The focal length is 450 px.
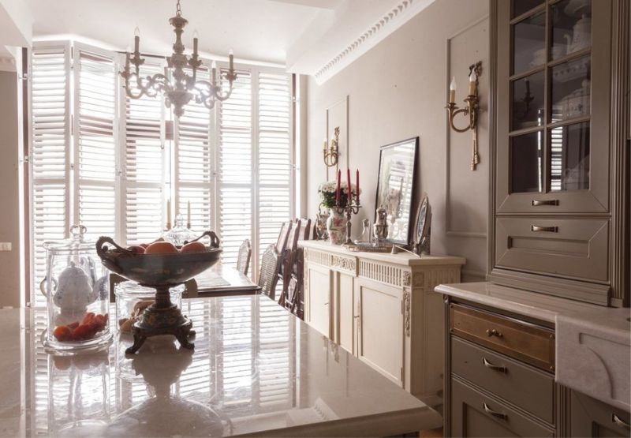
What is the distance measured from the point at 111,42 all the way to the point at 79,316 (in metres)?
4.33

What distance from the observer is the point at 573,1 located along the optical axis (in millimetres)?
1601

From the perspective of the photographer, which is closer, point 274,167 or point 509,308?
point 509,308

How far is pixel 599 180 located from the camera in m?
1.46

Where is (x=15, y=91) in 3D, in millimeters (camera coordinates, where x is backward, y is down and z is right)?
(-4418, -1243, -2918)

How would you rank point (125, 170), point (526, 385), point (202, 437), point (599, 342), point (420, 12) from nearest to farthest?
1. point (202, 437)
2. point (599, 342)
3. point (526, 385)
4. point (420, 12)
5. point (125, 170)

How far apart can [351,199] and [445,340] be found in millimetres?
1823

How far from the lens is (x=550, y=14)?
66.0 inches

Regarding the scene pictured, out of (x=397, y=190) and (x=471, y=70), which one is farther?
(x=397, y=190)

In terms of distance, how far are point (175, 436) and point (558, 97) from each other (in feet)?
5.38

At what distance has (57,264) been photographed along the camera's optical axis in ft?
3.91

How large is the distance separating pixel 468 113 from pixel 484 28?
45 cm

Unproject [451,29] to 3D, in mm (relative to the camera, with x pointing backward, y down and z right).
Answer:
(-2715, -1131, 813)

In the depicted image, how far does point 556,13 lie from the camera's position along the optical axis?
1662mm

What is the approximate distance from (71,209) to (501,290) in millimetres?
4237

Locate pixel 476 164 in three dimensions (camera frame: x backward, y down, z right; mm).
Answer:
(-2520, -302, 890)

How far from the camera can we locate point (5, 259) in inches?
175

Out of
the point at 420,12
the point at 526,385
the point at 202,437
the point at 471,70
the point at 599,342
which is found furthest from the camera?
the point at 420,12

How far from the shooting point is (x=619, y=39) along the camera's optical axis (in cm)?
140

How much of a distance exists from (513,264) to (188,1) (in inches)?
134

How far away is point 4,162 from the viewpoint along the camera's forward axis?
14.4ft

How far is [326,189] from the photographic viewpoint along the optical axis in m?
3.70
